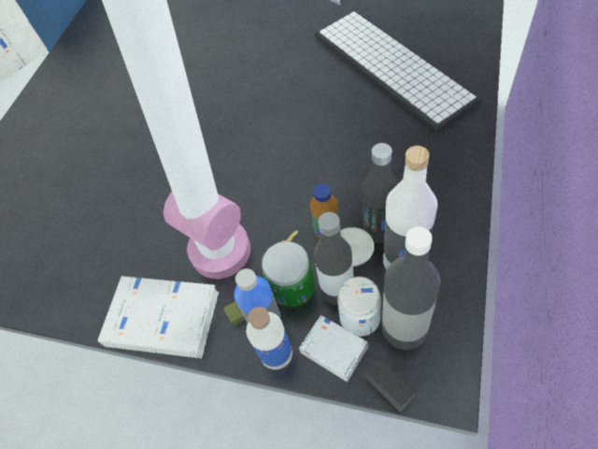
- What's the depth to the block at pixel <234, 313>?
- Around 896 mm.
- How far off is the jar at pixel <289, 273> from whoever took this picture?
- Around 833 mm.
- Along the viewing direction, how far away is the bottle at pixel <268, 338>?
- Around 749 mm.
